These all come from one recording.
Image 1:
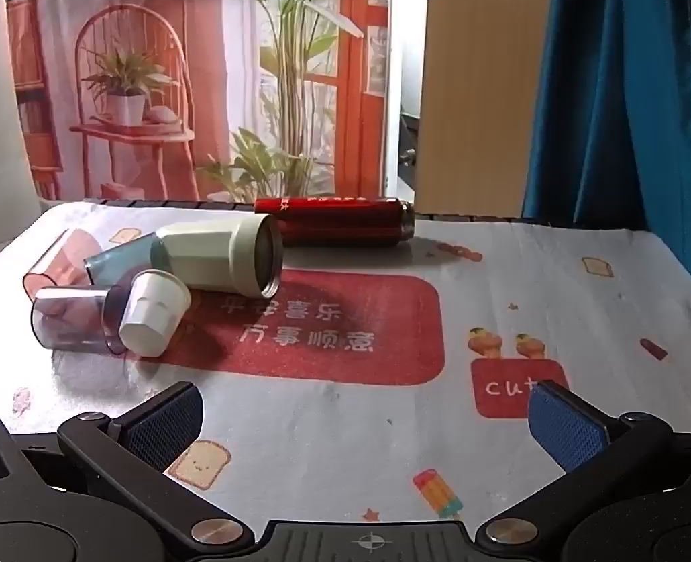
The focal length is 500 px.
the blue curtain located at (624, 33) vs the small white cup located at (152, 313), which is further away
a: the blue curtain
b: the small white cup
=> a
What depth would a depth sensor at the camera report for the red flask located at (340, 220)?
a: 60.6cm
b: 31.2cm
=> a
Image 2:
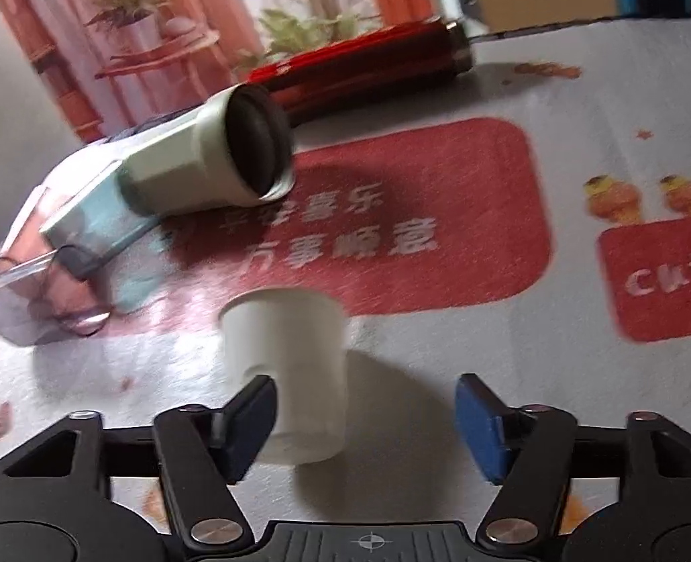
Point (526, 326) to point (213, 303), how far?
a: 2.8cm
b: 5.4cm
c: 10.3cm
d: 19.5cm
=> d
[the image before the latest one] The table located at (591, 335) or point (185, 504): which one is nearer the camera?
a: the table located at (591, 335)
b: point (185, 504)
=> b
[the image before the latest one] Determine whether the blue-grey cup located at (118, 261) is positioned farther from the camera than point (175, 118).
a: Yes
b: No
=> b
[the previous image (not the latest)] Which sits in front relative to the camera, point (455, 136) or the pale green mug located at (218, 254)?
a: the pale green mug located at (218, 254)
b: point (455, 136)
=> a
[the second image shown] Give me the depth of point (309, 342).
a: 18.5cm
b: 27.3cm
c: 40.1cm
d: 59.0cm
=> a
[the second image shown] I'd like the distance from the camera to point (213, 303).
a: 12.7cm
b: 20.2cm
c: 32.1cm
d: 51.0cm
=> c
